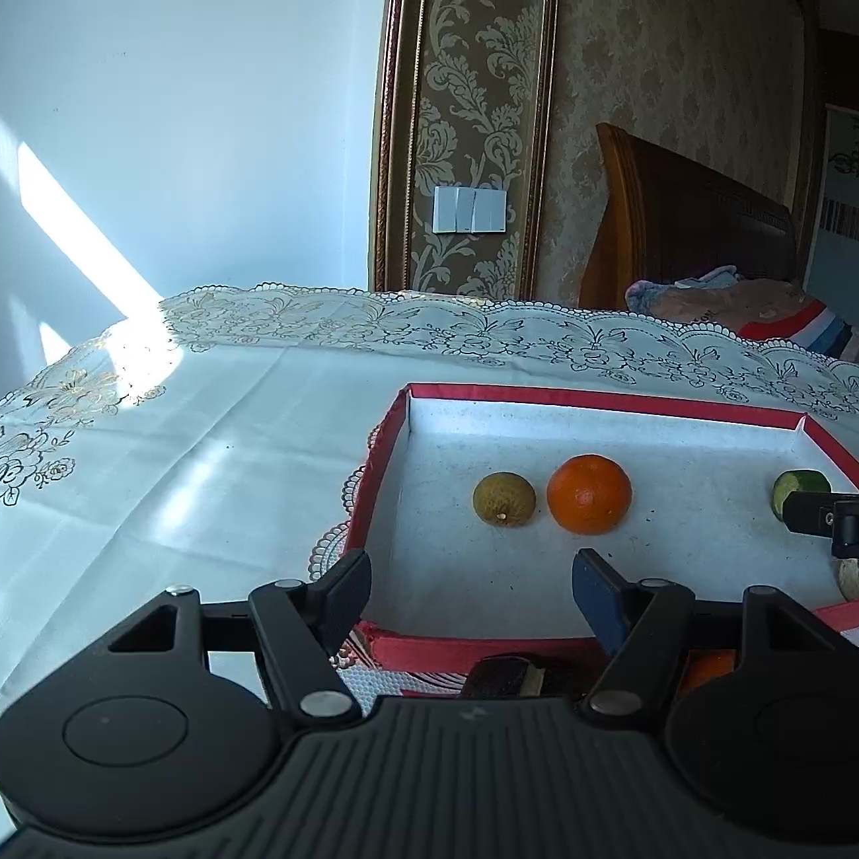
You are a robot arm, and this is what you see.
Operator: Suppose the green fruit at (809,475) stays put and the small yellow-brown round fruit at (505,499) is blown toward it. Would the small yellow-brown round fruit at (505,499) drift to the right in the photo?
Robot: Yes.
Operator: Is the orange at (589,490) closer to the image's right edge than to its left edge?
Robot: Yes.
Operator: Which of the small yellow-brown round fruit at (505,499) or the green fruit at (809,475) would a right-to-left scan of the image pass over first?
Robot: The green fruit.
